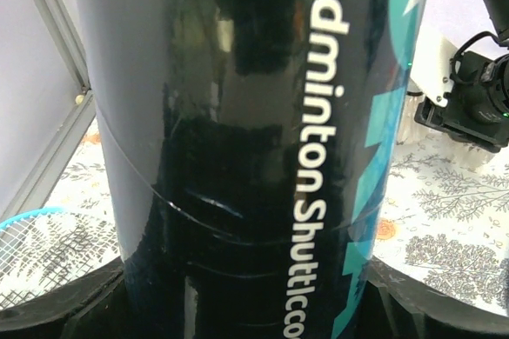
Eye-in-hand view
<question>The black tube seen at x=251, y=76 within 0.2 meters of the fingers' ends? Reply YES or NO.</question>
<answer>YES</answer>
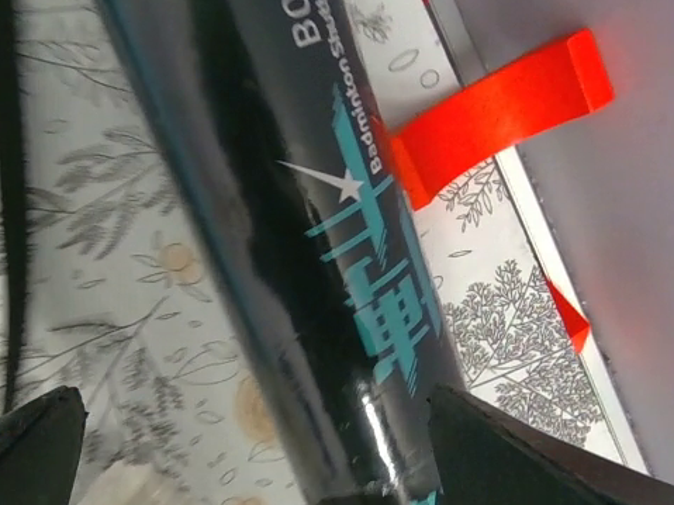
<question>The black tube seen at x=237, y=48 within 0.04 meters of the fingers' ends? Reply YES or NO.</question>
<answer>NO</answer>
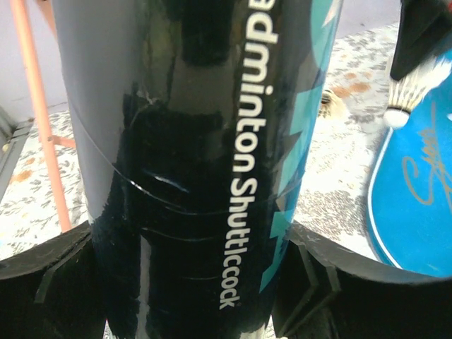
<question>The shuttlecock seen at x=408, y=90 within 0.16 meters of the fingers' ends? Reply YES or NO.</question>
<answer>NO</answer>
